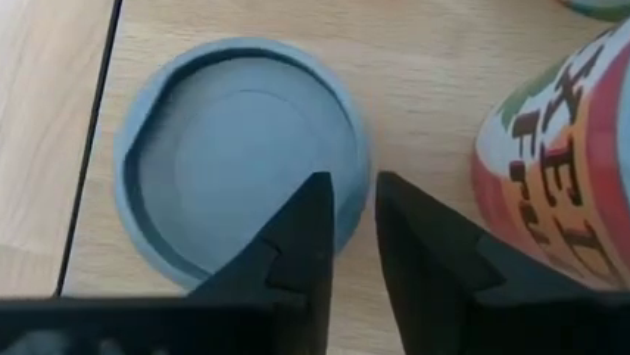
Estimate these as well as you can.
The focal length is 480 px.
[request] End effector frame, image vertical: up or down toward the tall red-labelled can seen at (621, 162)? Reply in plain English.
[reply] Head up to aim at the tall red-labelled can seen at (621, 162).
[request] What depth would a depth sensor at the camera report for the tall red-labelled can seen at (621, 162), in centimeters? Reply in plain English.
[reply] The depth is 6.5 cm.
[request] By how much, and which way, is the tall red-labelled can seen at (621, 162) off to the side of the gripper, in centimeters? Reply in plain English.
[reply] My estimate is 3.2 cm to the right.
